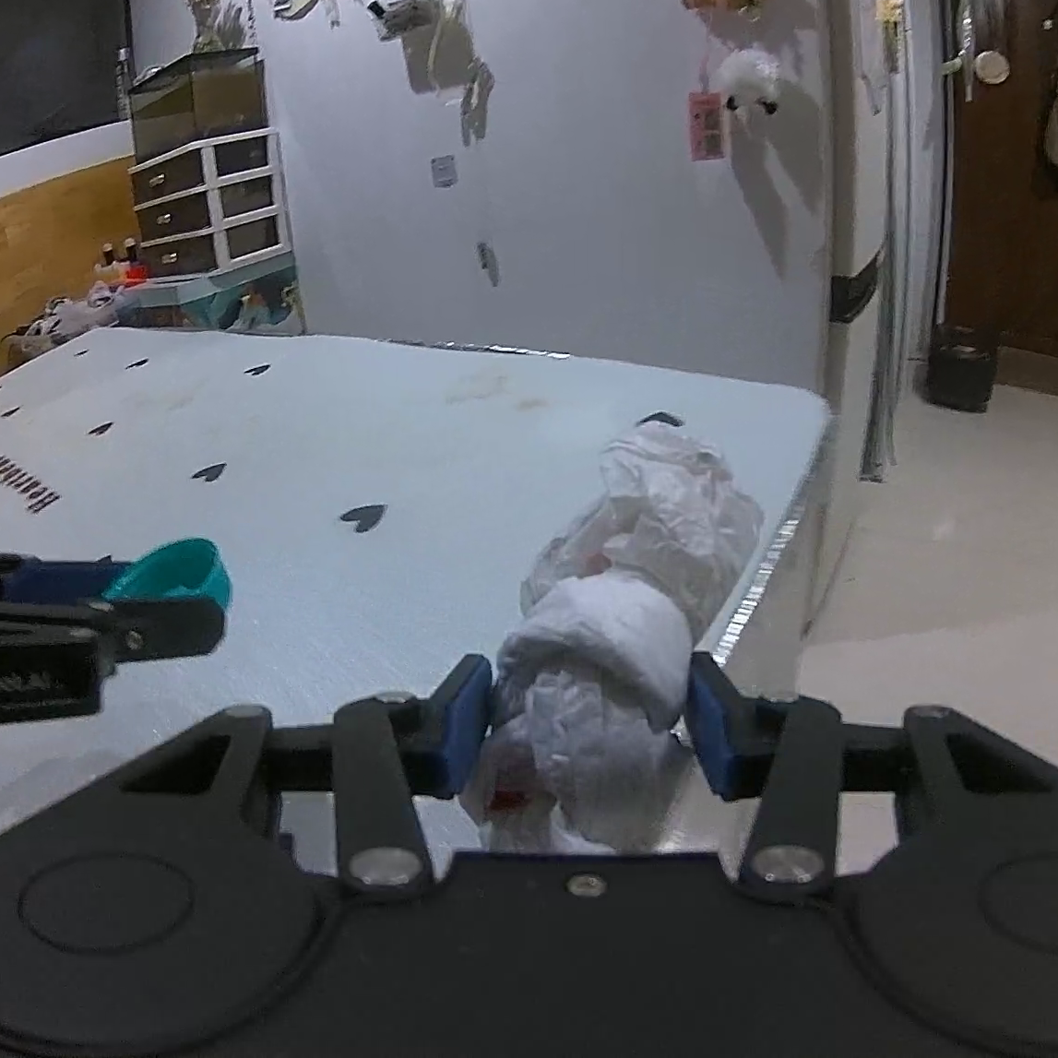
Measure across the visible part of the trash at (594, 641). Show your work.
Real span ≈ 3.3 cm
Endpoints: (525, 619), (687, 672)
Apparent span = sqrt((687 - 525)^2 + (672 - 619)^2) = 170 px
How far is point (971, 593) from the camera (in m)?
1.35
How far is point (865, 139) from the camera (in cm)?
89.5
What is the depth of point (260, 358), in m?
0.65
